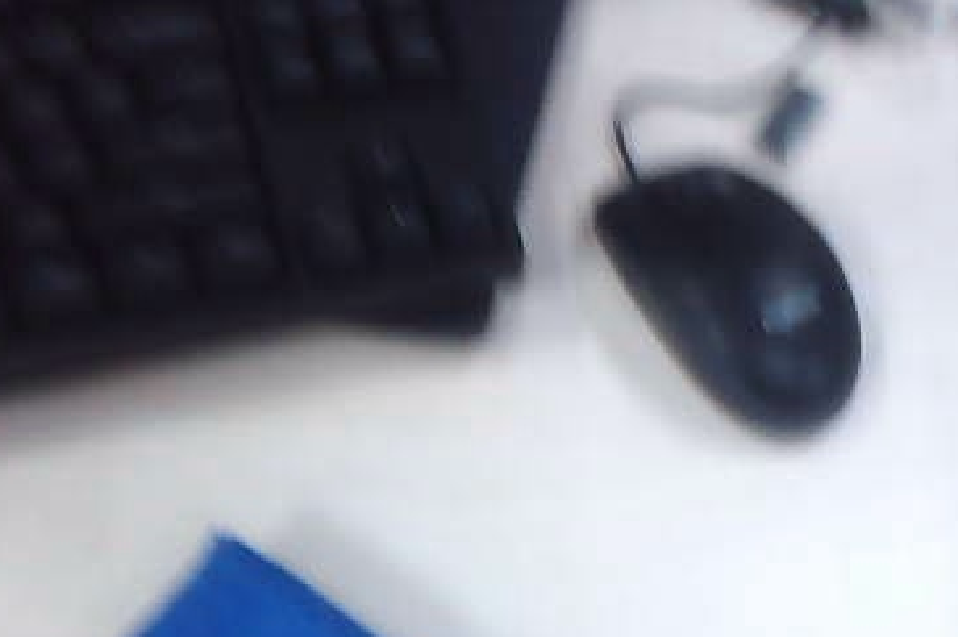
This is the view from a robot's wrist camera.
Give me the range from the camera to the black mouse. Use centimeters. Tell me briefly.
About 35.9 cm.
How wide is the black mouse, for grasping purposes? Use centimeters. Tell me briefly.
Somewhere near 6.0 cm.
I'd like the real length of the black mouse, please. Use centimeters. Tell me briefly.
10.3 cm, roughly.
Between the black keyboard at (101,90) and the black mouse at (735,298), what's the distance? Use centimeters. Tell me briefly.
About 19.4 cm apart.
